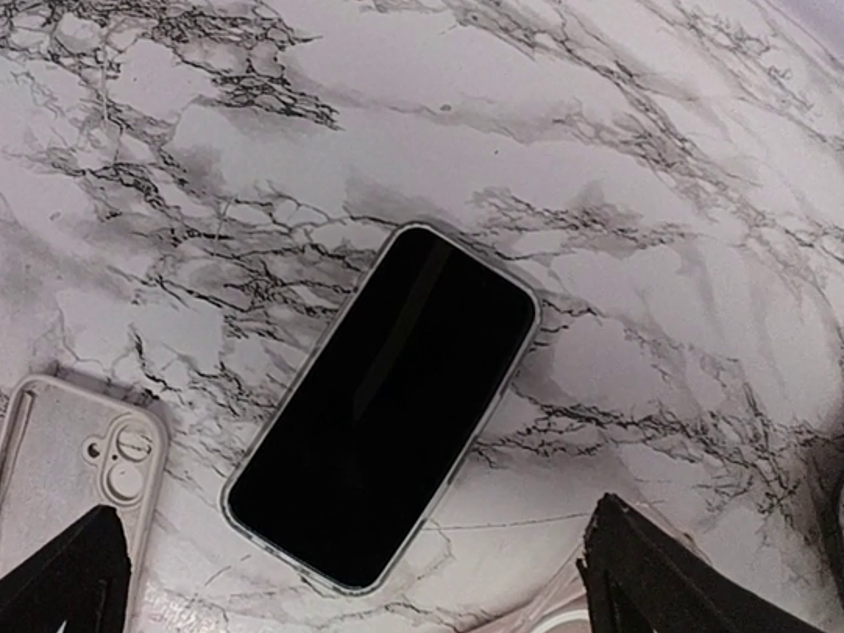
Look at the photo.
Query: will need to grip the phone at <376, 423>, how wide is it
Give it in cm. Digits only.
Result: 7.2
